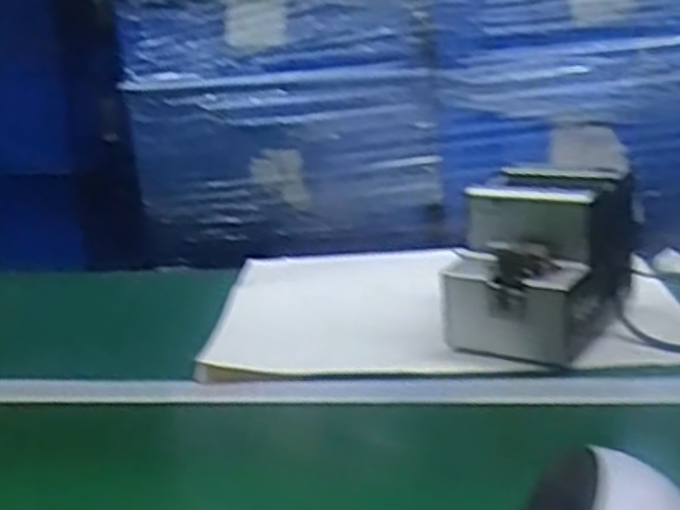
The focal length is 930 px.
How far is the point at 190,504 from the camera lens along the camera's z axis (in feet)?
4.607

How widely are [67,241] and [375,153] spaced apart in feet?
4.189

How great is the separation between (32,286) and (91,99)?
3.183ft

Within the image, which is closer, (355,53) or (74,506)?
(355,53)

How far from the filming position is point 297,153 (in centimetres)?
125.5

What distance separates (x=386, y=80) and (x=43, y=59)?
1241mm

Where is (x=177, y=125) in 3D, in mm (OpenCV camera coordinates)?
(-214, -171, 1232)

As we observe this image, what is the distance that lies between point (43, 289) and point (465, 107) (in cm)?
64.1

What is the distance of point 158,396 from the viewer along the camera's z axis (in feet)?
2.708

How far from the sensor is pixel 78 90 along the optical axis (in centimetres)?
217.4

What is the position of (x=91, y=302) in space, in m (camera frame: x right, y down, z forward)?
(-0.355, 0.067, 1.336)

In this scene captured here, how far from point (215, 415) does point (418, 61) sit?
597 mm

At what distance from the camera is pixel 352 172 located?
1247 mm

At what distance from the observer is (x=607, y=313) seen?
905mm

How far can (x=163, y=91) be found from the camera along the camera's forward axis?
1.238 meters

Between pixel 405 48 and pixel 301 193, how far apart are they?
24.2 centimetres

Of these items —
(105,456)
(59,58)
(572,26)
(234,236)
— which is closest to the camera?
(572,26)

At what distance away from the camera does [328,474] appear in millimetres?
1397

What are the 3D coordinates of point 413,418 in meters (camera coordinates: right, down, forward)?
(0.108, 0.242, 1.380)

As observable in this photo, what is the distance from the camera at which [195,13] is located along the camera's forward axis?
3.954 ft

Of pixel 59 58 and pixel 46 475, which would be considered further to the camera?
pixel 59 58

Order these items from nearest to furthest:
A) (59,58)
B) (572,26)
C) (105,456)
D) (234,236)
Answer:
1. (572,26)
2. (234,236)
3. (105,456)
4. (59,58)

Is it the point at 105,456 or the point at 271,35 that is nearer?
the point at 271,35
